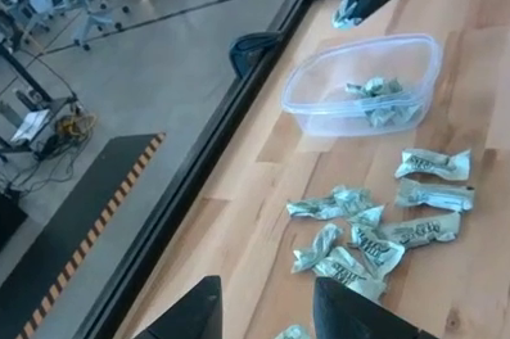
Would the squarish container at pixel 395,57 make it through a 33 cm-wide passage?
yep
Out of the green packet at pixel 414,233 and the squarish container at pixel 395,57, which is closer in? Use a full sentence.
Between the green packet at pixel 414,233 and the squarish container at pixel 395,57, the lens is nearest to the green packet.
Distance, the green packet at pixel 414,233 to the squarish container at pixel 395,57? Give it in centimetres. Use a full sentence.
The distance of the green packet at pixel 414,233 from the squarish container at pixel 395,57 is about 21.9 cm.
